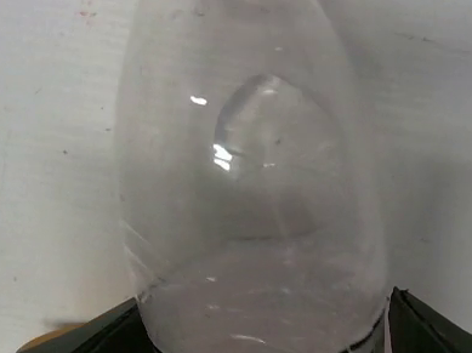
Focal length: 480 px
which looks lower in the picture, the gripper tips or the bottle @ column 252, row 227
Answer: the gripper tips
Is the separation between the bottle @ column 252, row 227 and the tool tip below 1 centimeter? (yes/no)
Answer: no
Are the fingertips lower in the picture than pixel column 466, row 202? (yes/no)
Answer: yes
